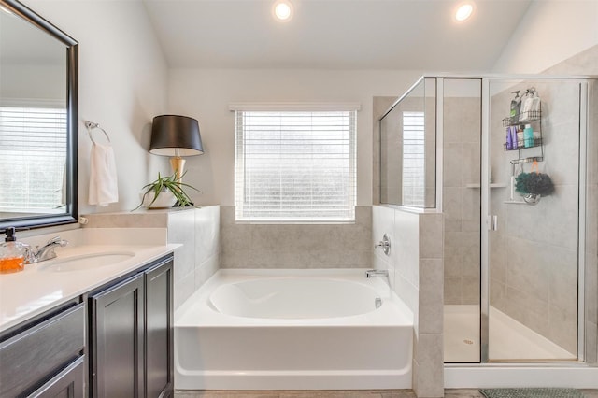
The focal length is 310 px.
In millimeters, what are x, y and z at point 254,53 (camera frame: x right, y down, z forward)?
(-390, -1277, 2691)

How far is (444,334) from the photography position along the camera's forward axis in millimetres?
1947

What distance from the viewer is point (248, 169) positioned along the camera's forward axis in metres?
2.88

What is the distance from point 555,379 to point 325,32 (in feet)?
9.48

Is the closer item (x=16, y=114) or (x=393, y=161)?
(x=16, y=114)

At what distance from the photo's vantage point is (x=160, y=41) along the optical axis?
8.54 feet

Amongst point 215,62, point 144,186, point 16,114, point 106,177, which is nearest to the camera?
point 16,114

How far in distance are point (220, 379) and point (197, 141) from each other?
1748 mm

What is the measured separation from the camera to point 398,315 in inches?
76.9

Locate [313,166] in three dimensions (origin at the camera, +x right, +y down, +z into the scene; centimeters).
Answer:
(14, -30, 287)

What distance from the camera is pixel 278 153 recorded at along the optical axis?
287cm

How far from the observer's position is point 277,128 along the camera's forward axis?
9.39ft

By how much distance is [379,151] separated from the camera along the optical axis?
112 inches

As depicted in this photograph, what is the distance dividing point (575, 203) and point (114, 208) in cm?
297

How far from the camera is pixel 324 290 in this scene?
8.76ft

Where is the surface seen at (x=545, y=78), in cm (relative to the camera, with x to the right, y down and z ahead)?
(153, -75, 191)

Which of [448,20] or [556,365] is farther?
[448,20]

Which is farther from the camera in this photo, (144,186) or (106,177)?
(144,186)

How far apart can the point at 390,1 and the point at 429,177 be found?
4.81ft

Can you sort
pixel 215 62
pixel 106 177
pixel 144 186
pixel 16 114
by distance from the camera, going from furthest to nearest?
pixel 215 62
pixel 144 186
pixel 106 177
pixel 16 114

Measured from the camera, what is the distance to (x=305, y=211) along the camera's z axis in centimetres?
288

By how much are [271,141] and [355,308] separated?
5.44ft

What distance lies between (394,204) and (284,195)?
1.01m
